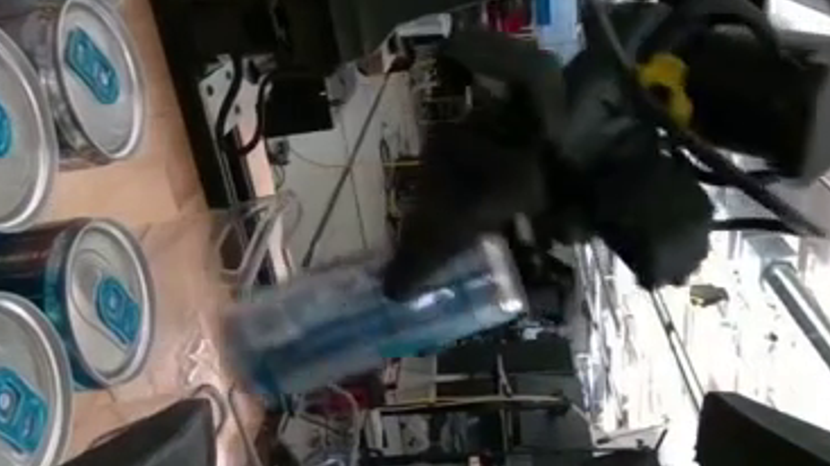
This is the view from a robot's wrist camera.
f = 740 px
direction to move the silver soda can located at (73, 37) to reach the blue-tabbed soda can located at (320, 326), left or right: right
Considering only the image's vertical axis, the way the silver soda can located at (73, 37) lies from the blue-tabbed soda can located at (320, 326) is up.
